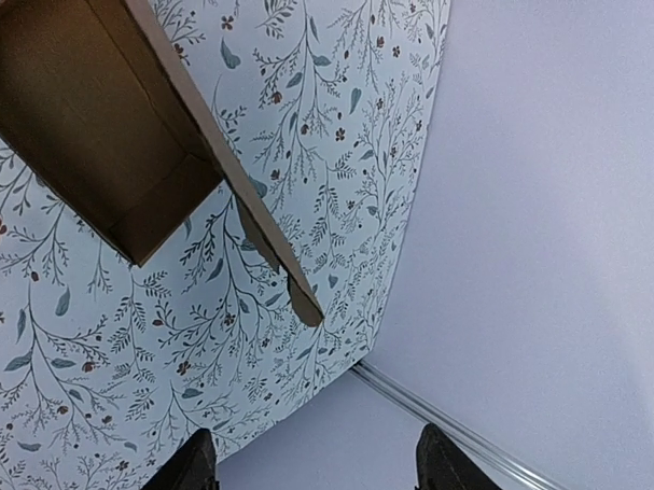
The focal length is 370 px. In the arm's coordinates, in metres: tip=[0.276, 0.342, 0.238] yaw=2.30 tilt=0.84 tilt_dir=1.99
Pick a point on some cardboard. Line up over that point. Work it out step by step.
Cardboard: pixel (83, 83)
Where the gripper would land: (84, 216)
Error right in the picture ≈ 0.031 m
Error up in the picture ≈ 0.074 m
Picture right, in the arm's axes = (cos(yaw), sin(yaw)) = (cos(2.30), sin(2.30)) = (-0.666, 0.746)
Picture up, in the arm's axes = (-sin(yaw), cos(yaw)) = (-0.746, -0.666)
Move = error right × picture right + error up × picture up = 0.031 × (-0.666, 0.746) + 0.074 × (-0.746, -0.666) = (-0.076, -0.026) m
Target = tip + move = (0.276, 0.342) + (-0.076, -0.026) = (0.200, 0.316) m
Length of the move = √((-0.076)² + (-0.026)²) = 0.080 m
Lined up before the move (within 0.02 m)? 0.080 ≥ 0.02, so no
